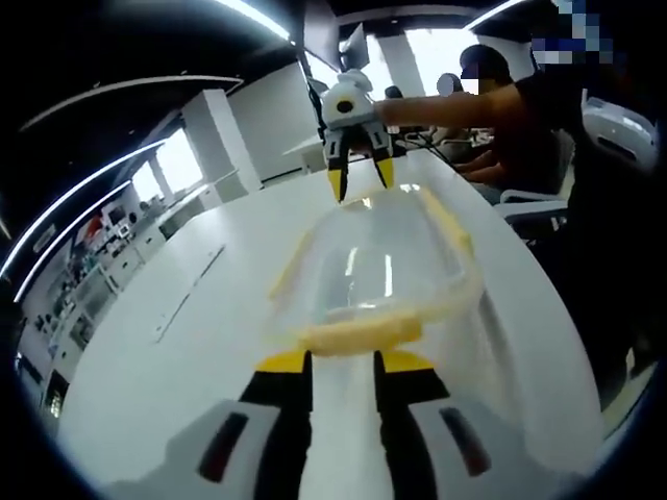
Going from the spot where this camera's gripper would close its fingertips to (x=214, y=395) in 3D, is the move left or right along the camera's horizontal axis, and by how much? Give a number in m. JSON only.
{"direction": "left", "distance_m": 0.134}

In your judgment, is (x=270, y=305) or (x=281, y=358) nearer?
(x=281, y=358)

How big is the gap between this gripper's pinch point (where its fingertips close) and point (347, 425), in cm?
8.5

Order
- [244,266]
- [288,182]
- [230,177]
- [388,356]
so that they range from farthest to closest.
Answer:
[230,177] > [288,182] > [244,266] > [388,356]

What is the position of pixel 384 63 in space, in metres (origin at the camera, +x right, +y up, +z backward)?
(1.003, 4.157, -3.521)

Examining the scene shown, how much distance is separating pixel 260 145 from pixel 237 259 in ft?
17.447

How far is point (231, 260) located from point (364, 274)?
30.2 cm

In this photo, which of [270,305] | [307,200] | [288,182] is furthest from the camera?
[288,182]

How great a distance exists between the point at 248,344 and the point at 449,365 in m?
0.213

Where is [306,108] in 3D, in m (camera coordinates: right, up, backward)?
(-0.721, 3.176, -4.212)

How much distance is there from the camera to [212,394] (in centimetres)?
17.6

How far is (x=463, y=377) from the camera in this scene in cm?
13.0

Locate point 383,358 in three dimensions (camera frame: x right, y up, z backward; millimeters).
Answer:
(21, -52, -95)

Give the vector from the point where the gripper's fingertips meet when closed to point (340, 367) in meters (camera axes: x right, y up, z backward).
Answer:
(0.004, -0.054, -0.053)

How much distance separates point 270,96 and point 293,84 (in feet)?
1.988

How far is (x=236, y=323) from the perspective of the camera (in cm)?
26.3

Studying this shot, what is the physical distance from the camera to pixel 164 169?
4438mm

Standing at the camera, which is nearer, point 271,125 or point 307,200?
point 307,200

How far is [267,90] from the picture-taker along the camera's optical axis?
397.0cm

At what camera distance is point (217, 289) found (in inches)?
13.69

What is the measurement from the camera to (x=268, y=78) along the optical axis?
3.808 m

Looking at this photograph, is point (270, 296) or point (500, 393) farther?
point (270, 296)

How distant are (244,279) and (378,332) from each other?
0.977 feet

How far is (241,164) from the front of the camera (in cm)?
406.8

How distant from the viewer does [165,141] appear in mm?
3987

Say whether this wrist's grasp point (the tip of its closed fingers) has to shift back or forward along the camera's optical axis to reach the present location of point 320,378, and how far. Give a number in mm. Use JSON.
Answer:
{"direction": "forward", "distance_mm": 48}

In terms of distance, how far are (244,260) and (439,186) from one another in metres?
0.413
